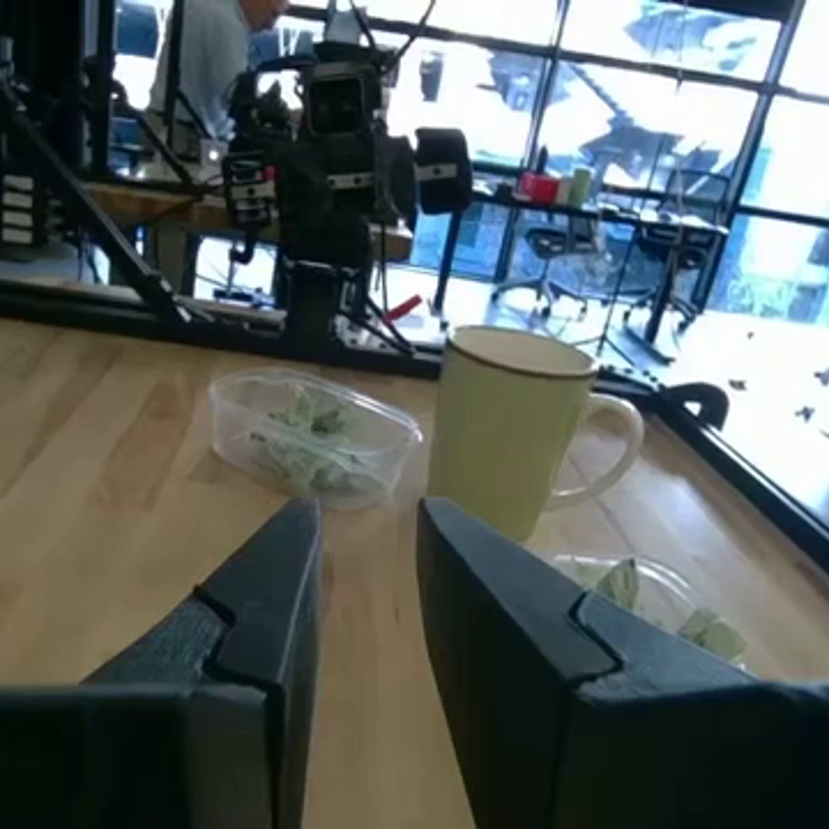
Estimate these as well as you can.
Q1. Would you need to subtract from the smaller container at pixel (x=648, y=595)'s x-coordinate to reach the centre's x?
A1. Yes

Q2. Turning the picture 90 degrees clockwise into portrait, which half would hold the smaller container at pixel (x=648, y=595), the bottom or top?
A2. Bottom

